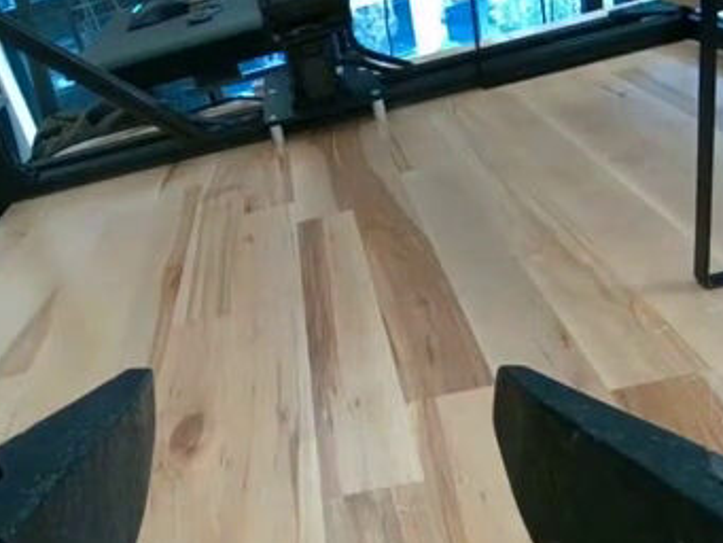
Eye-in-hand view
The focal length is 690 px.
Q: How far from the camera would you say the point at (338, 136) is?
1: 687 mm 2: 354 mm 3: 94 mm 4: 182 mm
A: 1
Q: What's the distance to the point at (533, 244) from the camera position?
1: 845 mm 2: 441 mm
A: 2
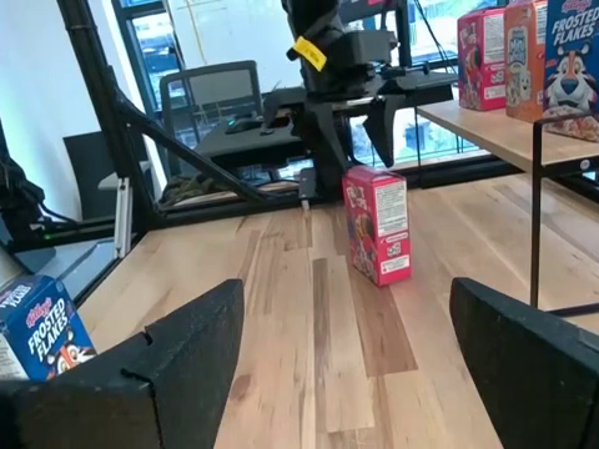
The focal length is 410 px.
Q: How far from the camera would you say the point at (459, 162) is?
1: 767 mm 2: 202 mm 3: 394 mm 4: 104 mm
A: 1
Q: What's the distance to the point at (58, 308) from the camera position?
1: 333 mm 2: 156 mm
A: 1
